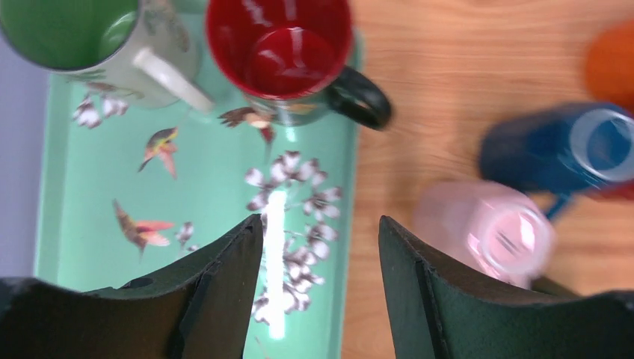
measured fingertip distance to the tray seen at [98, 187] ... 11.6 in
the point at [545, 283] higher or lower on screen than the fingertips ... lower
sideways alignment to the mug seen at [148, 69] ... left by 5.1 in
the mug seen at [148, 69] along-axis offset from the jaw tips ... 5.4 in
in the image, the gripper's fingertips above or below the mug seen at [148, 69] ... below
